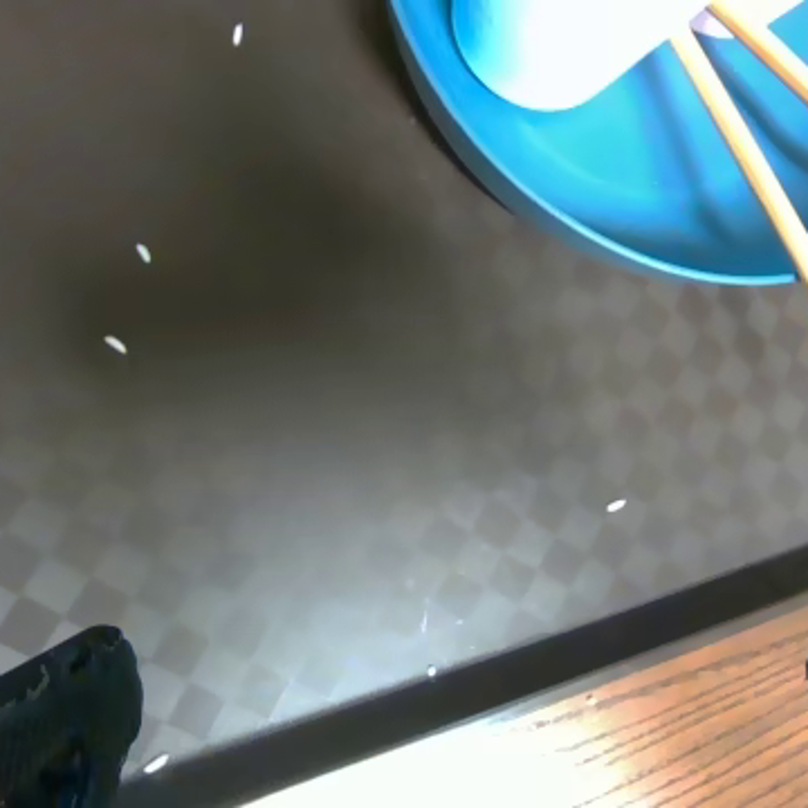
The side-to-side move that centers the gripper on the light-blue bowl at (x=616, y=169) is 5.0 cm right.
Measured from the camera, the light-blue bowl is 24.8 cm away.
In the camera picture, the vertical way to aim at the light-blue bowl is up.
